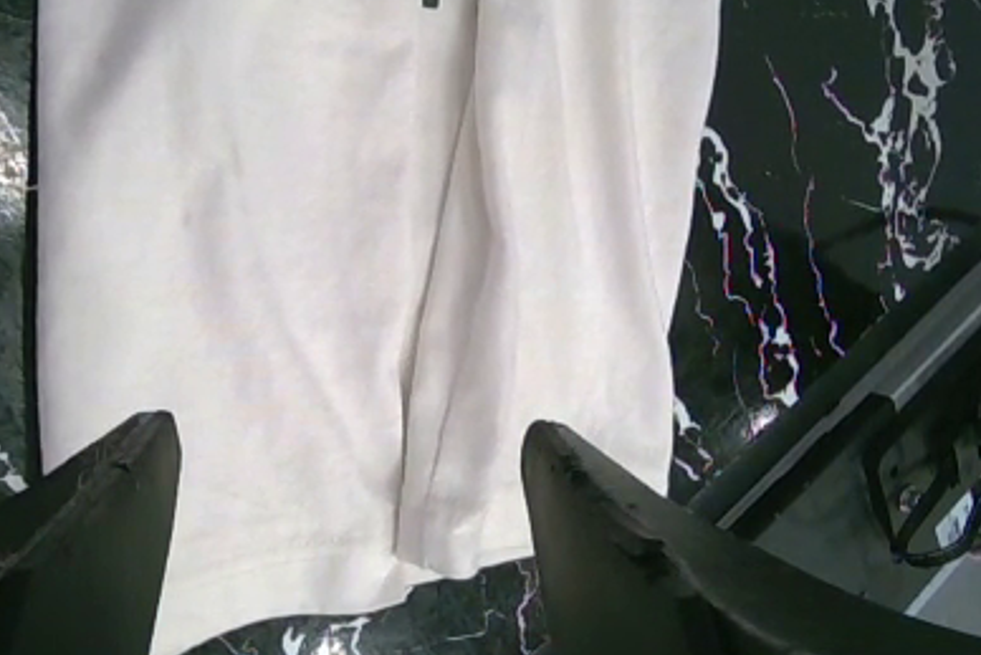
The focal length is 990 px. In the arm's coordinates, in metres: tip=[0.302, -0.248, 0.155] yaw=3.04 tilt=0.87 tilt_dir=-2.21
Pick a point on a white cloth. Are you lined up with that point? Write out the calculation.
White cloth: pixel (367, 137)
Going straight down, the gripper lands at: (94, 316)
Error right in the image ≈ 0.084 m
Error up in the image ≈ 0.049 m
Image right, in the arm's axes = (cos(yaw), sin(yaw)) = (cos(3.04), sin(3.04)) = (-0.995, 0.101)
Image up, in the arm's axes = (-sin(yaw), cos(yaw)) = (-0.101, -0.995)
Move = error right × image right + error up × image up = 0.084 × (-0.995, 0.101) + 0.049 × (-0.101, -0.995) = (-0.089, -0.040) m
New position = tip + move = (0.302, -0.248) + (-0.089, -0.040) = (0.213, -0.288) m
Length of the move = √((-0.089)² + (-0.040)²) = 0.098 m
Lined up (within 0.02 m)? 0.098 ≥ 0.02, so no
